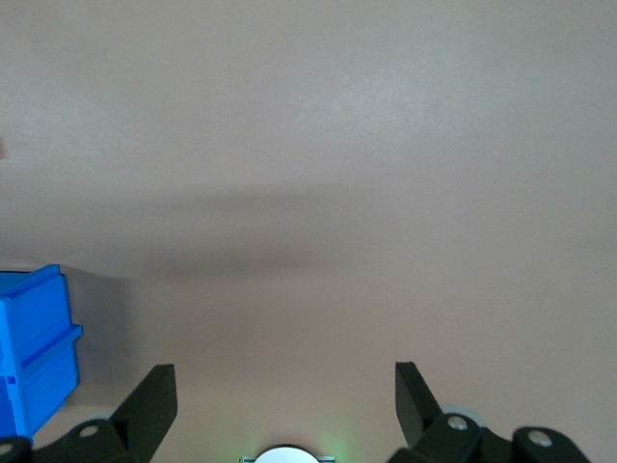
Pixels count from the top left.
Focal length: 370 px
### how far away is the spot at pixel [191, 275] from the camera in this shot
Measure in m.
0.64 m.

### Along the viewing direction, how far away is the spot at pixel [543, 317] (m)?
0.63 m.

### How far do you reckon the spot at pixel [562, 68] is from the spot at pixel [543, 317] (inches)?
16 in.

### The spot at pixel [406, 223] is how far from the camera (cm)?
60 cm.

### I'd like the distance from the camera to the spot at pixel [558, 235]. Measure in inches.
24 in.

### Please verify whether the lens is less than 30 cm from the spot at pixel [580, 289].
No.

